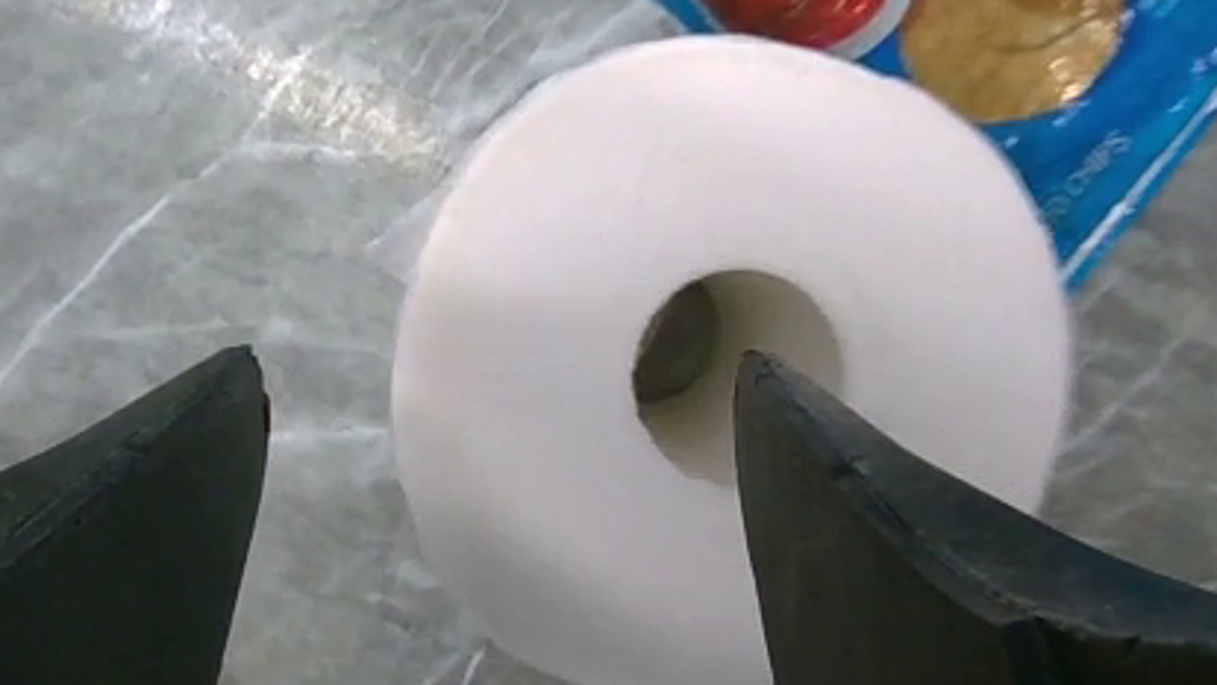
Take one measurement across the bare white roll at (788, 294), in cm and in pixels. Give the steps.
True size ~ 11.3 cm
Edges: (436, 572), (986, 139)
Size in pixels = sqrt((986 - 436)**2 + (572 - 139)**2) = 700 px
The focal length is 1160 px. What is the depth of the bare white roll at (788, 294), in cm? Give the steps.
Distance = focal length * true size / size in pixels = 1160 * 11.3 / 700 = 18.7 cm
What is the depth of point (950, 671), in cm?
7.2
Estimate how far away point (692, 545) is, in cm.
18.5
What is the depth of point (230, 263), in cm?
28.2
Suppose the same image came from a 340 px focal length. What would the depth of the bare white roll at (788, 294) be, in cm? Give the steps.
Distance = focal length * true size / size in pixels = 340 * 11.3 / 700 = 5.5 cm
